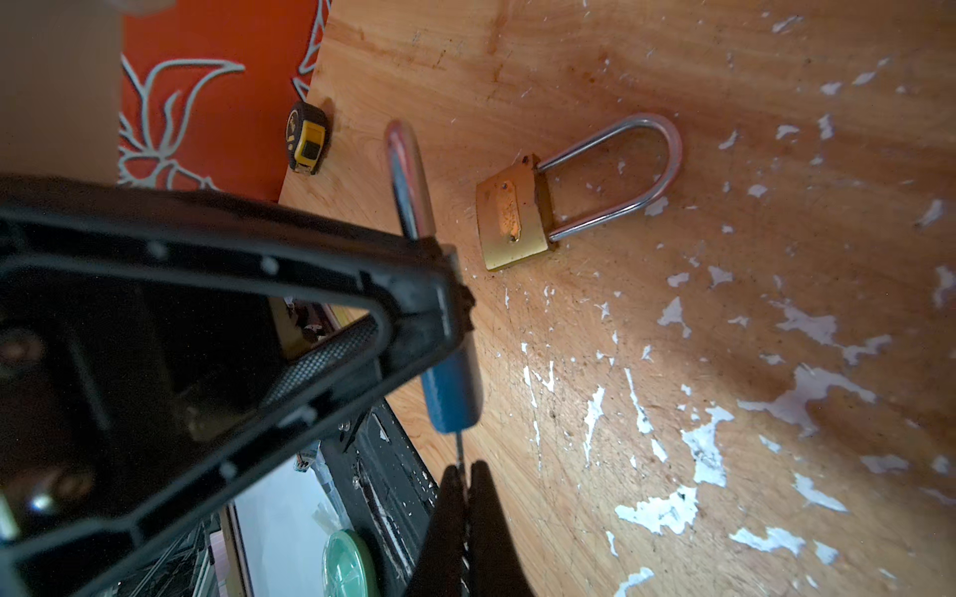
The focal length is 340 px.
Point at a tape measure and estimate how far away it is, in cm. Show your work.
Pixel: (306, 125)
Edge pixels: (285, 134), (327, 141)
Size in the image = √((327 - 285)² + (141 - 134)²) = 43 px
Actual size ≈ 4.9 cm
Distance = focal length · actual size / size in the image = 340 · 4.9 / 43 = 38.7 cm
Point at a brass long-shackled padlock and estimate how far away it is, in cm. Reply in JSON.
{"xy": [513, 200], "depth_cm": 20.1}
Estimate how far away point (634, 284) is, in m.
0.17
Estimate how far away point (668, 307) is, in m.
0.16
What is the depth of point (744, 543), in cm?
13.4
